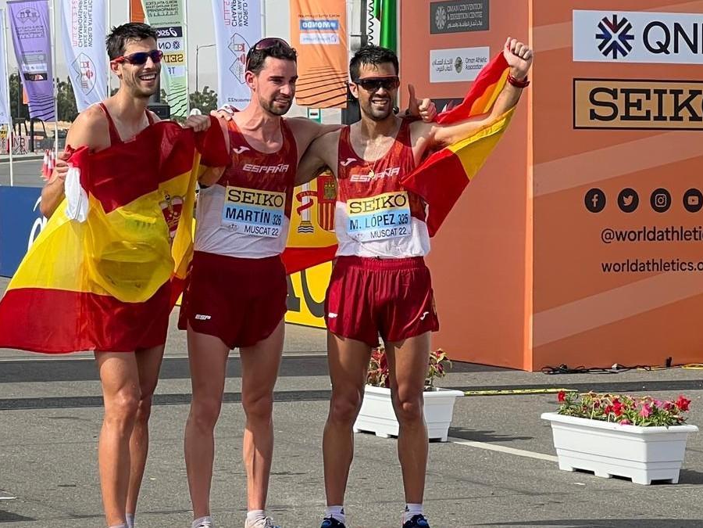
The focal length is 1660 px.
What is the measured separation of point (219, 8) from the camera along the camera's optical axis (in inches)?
1116

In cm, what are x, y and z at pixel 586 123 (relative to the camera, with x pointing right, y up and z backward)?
(198, 119, -1398)

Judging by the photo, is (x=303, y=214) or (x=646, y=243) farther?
(x=303, y=214)

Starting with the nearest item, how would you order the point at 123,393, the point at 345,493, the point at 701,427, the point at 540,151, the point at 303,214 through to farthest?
the point at 123,393
the point at 345,493
the point at 701,427
the point at 540,151
the point at 303,214

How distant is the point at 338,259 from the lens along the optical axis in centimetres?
728

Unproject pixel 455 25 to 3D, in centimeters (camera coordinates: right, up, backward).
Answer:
(91, 207, -1440)

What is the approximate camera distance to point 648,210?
1422cm

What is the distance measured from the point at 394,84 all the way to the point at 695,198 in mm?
7832

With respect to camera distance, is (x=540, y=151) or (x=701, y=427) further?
(x=540, y=151)

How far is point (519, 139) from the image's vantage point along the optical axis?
13.9 m

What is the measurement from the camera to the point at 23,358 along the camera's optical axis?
1474 centimetres

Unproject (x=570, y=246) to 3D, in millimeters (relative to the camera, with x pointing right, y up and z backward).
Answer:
(1851, 152, -13978)

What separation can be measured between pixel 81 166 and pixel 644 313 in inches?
335

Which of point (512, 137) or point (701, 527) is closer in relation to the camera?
point (701, 527)

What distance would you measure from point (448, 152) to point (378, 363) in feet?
11.5

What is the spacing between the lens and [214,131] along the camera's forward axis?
272 inches

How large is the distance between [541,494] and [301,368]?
574 cm

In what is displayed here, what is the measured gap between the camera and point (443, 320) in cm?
1472

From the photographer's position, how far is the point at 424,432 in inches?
284

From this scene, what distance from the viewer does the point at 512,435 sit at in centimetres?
1055

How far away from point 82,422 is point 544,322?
177 inches

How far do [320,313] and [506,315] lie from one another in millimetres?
3277

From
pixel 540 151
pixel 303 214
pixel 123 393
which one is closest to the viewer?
pixel 123 393
